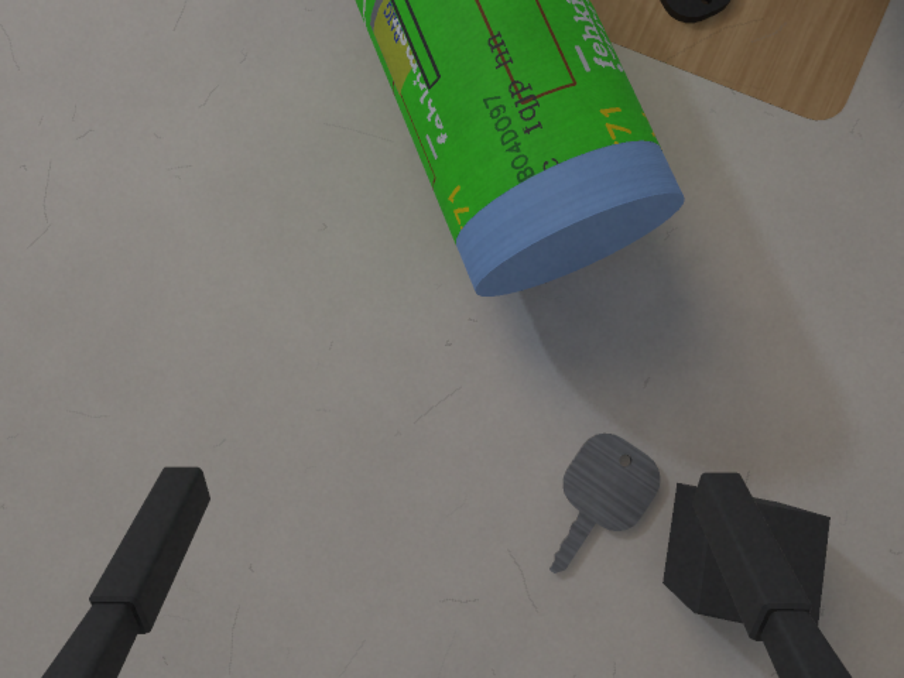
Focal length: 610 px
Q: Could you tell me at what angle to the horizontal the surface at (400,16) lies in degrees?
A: 47
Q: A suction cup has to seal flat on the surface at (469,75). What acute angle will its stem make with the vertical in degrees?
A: 25
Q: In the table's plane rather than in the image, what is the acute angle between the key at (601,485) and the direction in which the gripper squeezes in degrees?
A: 56
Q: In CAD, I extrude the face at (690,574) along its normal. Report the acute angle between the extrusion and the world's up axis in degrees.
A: 90
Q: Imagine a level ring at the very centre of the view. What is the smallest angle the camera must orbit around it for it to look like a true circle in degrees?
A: 8
